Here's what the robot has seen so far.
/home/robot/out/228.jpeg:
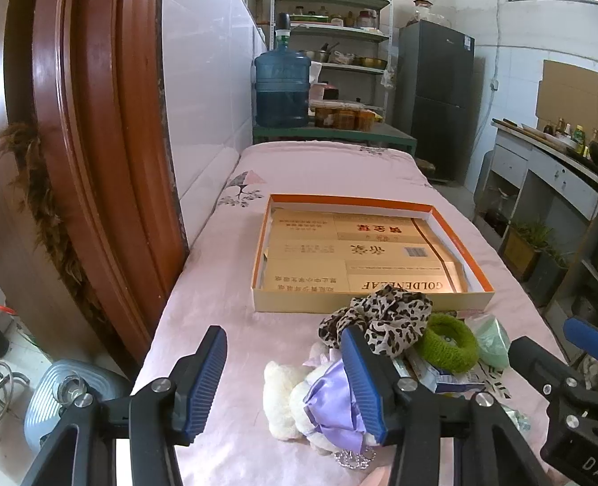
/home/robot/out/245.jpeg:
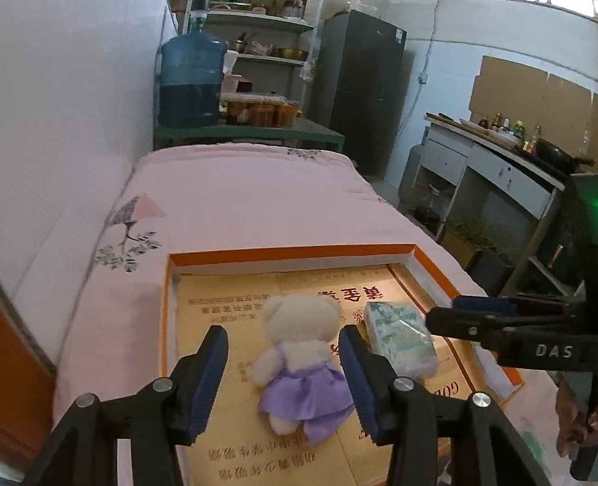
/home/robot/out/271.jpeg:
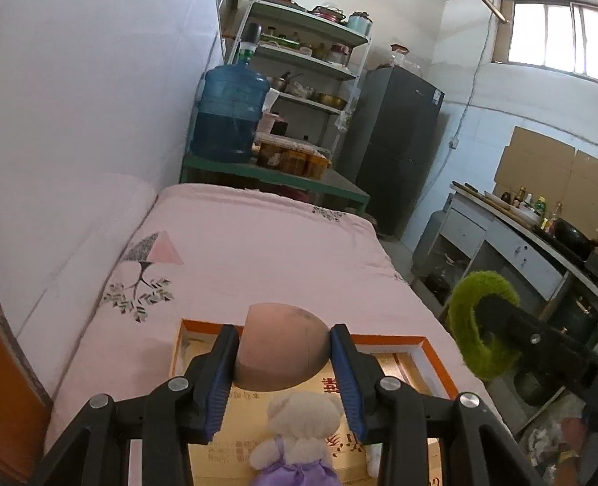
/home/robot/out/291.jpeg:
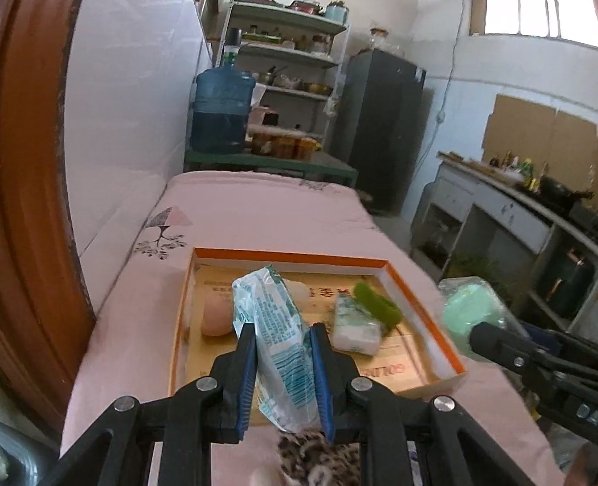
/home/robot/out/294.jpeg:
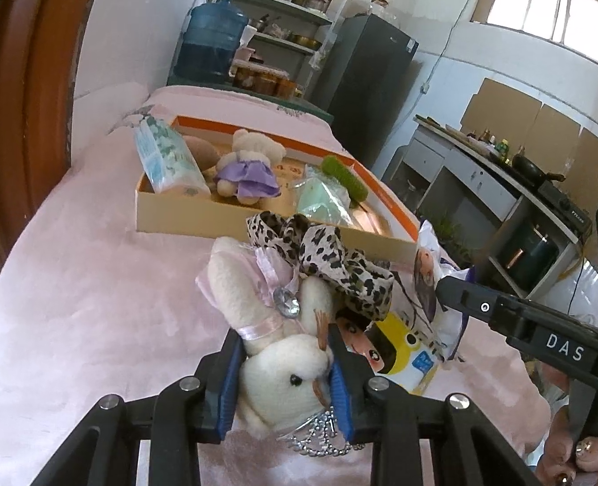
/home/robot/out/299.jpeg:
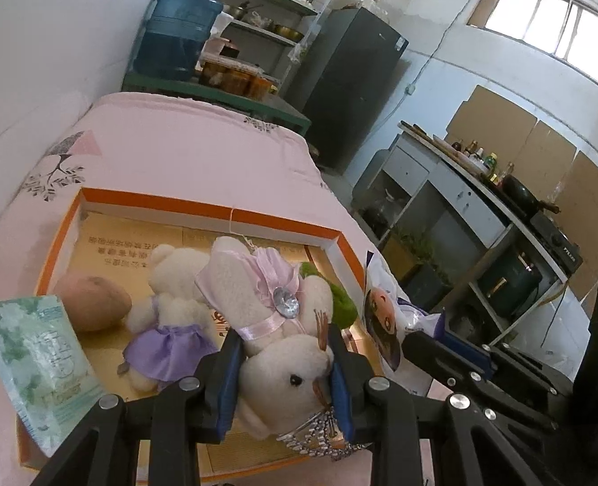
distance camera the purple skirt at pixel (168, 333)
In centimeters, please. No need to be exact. 14
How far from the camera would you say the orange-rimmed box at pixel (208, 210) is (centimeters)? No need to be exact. 26
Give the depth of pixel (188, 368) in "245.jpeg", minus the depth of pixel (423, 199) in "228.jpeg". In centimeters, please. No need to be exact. -49
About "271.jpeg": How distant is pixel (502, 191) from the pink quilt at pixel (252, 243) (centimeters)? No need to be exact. 186
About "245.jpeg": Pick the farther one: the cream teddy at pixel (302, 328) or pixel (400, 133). pixel (400, 133)
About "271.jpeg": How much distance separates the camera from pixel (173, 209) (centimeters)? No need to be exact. 50
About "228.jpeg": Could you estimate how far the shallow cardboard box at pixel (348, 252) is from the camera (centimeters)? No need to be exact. 37
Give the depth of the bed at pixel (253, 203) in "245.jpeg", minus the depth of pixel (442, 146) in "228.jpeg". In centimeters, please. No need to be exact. -167
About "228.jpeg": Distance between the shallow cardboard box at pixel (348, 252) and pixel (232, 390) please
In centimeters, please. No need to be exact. 24
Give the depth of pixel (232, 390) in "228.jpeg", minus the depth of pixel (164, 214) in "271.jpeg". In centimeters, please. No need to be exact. -27
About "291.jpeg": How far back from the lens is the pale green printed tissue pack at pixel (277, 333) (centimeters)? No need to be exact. 11
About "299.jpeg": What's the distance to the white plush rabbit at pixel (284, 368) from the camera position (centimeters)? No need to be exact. 9
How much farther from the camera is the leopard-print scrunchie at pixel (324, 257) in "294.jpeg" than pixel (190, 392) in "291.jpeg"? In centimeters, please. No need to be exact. 6
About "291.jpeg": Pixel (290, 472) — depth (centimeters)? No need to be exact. 12
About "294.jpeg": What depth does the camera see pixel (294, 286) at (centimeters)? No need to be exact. 12
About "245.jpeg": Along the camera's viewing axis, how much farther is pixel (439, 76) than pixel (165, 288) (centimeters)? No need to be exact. 150
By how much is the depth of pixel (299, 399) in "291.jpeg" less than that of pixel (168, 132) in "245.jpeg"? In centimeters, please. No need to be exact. 80
